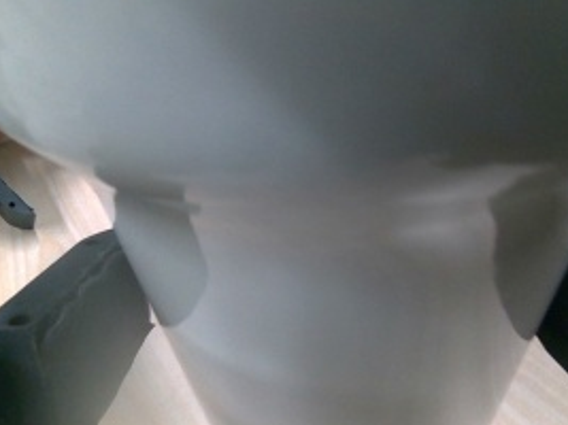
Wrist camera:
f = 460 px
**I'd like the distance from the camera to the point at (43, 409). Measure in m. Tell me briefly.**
Roughly 0.067 metres from the viewpoint.

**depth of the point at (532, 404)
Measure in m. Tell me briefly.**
Around 0.170 metres.

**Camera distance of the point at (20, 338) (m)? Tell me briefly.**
Estimated at 0.063 metres.

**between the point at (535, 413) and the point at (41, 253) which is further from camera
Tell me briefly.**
The point at (41, 253) sits farther back.

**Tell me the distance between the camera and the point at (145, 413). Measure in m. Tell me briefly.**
0.189 metres, roughly.

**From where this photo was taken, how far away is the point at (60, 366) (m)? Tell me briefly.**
About 0.068 metres from the camera.

